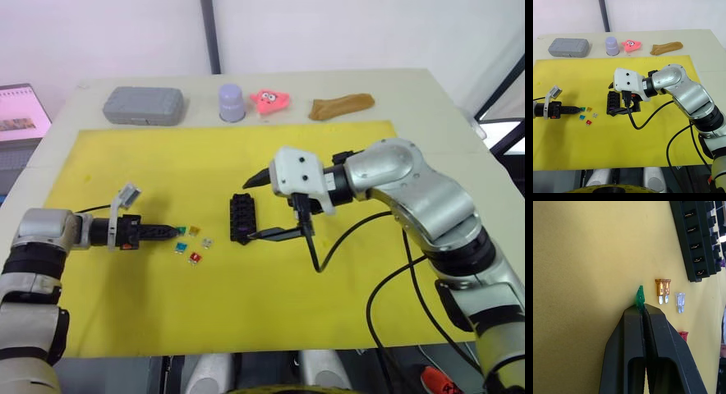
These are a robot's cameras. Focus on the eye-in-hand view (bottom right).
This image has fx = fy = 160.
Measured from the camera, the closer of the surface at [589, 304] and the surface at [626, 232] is the surface at [589, 304].
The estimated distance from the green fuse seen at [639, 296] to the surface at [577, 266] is 1.7 inches.
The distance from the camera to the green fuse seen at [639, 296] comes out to 3.9 inches.
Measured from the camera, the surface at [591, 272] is 3.0 inches away.
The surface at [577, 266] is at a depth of 2.8 inches.
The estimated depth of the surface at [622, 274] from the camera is 3.6 inches.
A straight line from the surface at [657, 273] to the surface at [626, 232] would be 1.7 inches long.
